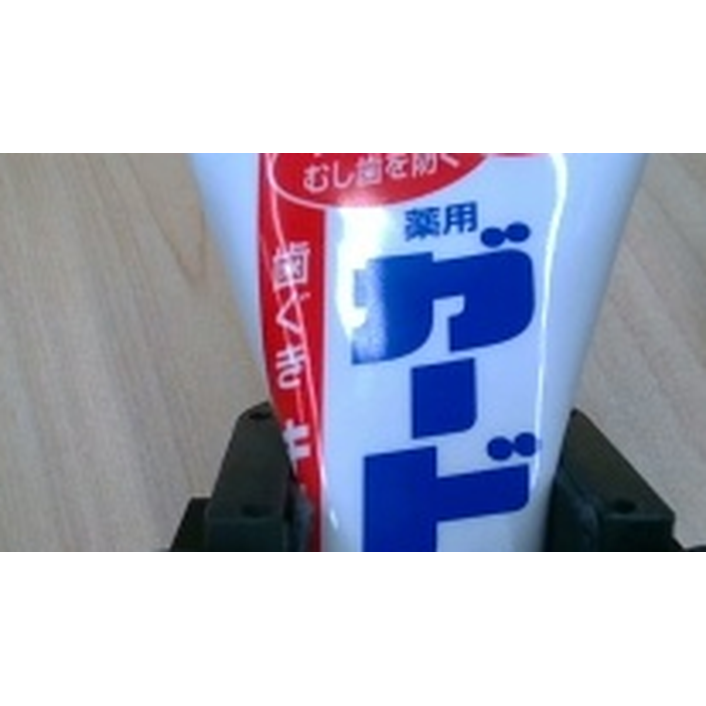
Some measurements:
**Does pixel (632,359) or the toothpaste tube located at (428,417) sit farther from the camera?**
pixel (632,359)

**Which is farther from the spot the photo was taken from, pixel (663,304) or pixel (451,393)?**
pixel (663,304)

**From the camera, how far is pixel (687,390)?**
about 15.3 centimeters

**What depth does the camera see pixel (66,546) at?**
about 14.7 centimeters

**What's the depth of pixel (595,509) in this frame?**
about 7.4 centimeters

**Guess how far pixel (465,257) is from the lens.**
about 7.6 centimeters

